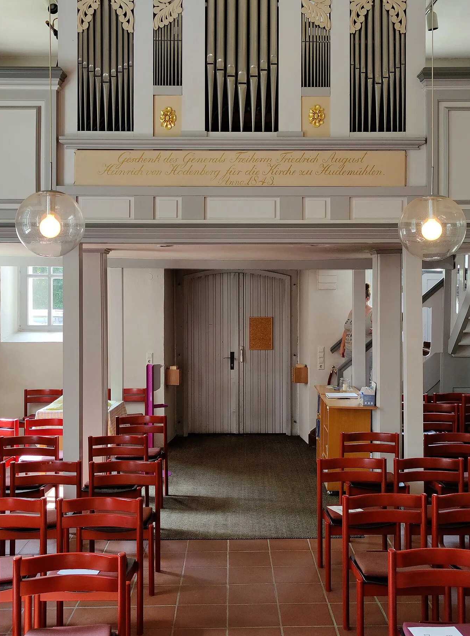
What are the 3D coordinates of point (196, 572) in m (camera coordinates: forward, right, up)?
(5.68, -0.31, -2.03)

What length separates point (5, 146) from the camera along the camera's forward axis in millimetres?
6263

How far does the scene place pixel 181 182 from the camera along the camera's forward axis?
20.3 feet

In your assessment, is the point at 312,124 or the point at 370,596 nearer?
the point at 370,596

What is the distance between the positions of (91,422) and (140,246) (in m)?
2.07

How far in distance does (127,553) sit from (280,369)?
6.35m

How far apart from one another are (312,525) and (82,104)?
4489 mm

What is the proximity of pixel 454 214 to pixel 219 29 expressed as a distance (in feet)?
9.12

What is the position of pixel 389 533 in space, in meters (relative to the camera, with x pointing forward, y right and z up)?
(5.05, 1.10, -1.53)

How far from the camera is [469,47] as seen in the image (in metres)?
9.45

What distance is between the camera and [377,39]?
614cm

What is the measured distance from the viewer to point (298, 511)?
7.44 metres

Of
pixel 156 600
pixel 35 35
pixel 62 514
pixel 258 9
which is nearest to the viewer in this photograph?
pixel 62 514

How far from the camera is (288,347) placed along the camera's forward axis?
1204cm

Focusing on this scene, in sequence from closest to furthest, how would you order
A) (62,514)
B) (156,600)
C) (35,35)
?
1. (62,514)
2. (156,600)
3. (35,35)

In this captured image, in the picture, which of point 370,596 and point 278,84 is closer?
point 370,596

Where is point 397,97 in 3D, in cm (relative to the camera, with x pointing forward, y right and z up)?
(619, 144, 196)

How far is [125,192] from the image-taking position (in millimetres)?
6207

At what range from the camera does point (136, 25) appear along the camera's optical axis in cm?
613

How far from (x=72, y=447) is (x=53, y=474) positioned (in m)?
0.62

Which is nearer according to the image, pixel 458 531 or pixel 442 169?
pixel 458 531

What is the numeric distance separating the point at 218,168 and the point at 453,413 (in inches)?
160

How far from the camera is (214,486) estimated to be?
8578 mm
